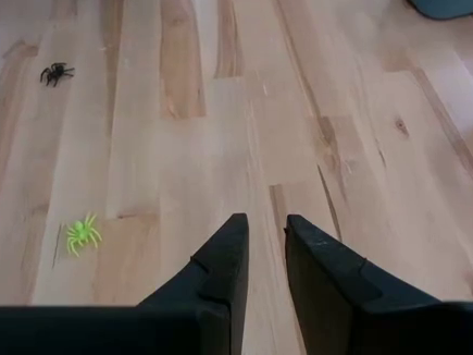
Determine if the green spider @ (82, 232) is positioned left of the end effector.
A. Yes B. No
A
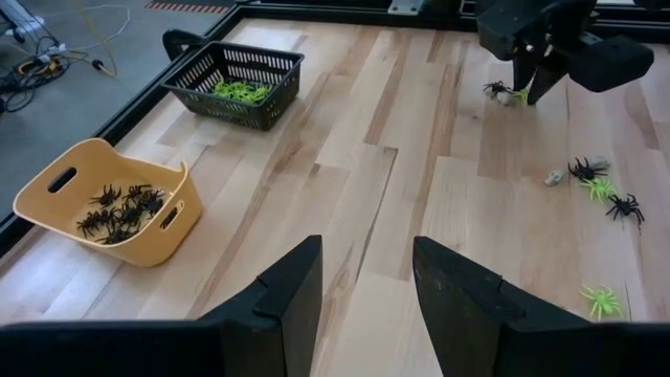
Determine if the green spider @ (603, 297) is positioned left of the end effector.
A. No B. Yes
A
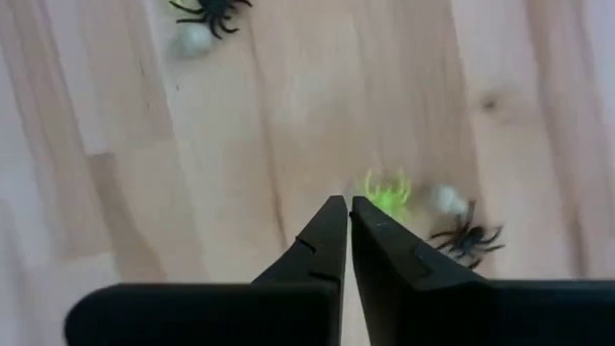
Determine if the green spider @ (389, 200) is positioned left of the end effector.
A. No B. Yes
A
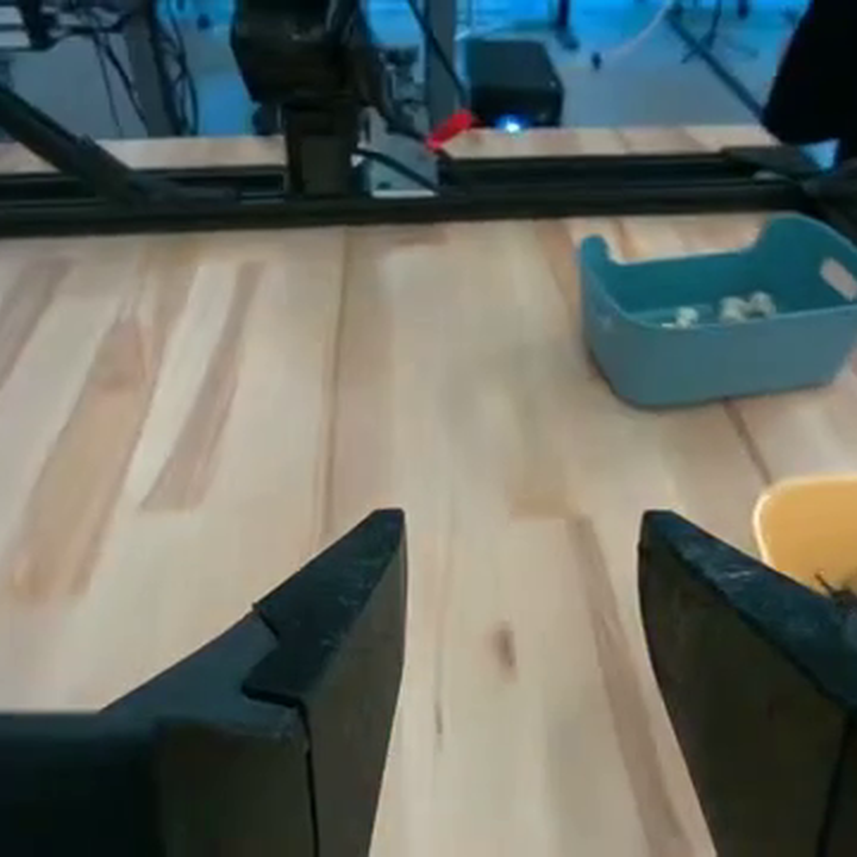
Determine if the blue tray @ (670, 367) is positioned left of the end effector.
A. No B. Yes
A
